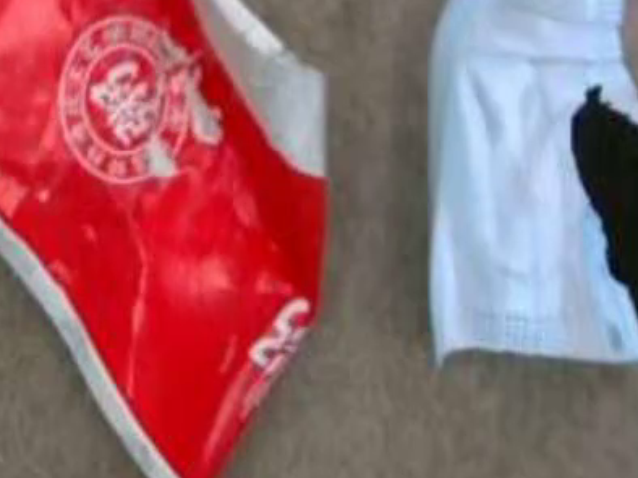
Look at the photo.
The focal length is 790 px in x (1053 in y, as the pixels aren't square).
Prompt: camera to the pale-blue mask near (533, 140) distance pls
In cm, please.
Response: roughly 25.0 cm

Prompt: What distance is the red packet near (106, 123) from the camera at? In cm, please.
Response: roughly 22.2 cm

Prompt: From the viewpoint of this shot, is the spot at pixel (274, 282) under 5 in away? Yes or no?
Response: no

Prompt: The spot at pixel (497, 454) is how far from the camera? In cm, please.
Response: roughly 24.6 cm

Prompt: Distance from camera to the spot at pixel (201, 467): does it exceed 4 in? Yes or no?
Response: yes

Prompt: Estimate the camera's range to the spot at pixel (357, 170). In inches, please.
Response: roughly 9.8 in

